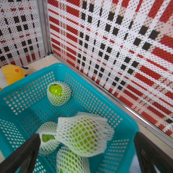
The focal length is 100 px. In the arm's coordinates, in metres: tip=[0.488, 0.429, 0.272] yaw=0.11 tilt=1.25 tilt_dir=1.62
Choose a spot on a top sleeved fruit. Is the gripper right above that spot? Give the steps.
Top sleeved fruit: at (83, 133)
Where the gripper would land: (72, 165)
Error right in the picture ≈ 0.016 m
Error up in the picture ≈ 0.047 m
Picture right, in the arm's axes = (cos(yaw), sin(yaw)) = (cos(0.11), sin(0.11)) = (0.994, 0.110)
Picture up, in the arm's axes = (-sin(yaw), cos(yaw)) = (-0.110, 0.994)
Move = error right * picture right + error up * picture up = 0.016 * (0.994, 0.110) + 0.047 * (-0.110, 0.994) = (0.011, 0.048) m
Target = tip + move = (0.488, 0.429) + (0.011, 0.048) = (0.499, 0.477) m
Distance to move = sqrt(0.011^2 + 0.048^2) = 0.049 m
Lined up (within 0.02 m)? 0.049 >= 0.02, so no
